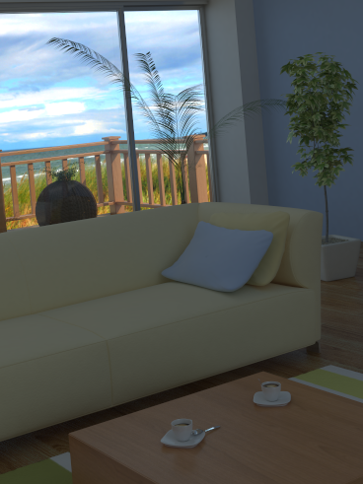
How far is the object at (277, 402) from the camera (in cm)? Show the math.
Edge pixels: (252, 399), (291, 398)
True span: about 12.4 cm
Apparent span = sqrt((291 - 252)^2 + (399 - 398)^2) = 39 px
Focal length: about 870 px
Distance = focal length * true span / apparent span = 870 * 12.4 / 39 = 276.6 cm
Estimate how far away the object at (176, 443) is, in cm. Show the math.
Edge pixels: (160, 440), (203, 438)
True span: about 12.8 cm
Apparent span = sqrt((203 - 160)^2 + (440 - 438)^2) = 43 px
Distance = focal length * true span / apparent span = 870 * 12.8 / 43 = 259.0 cm
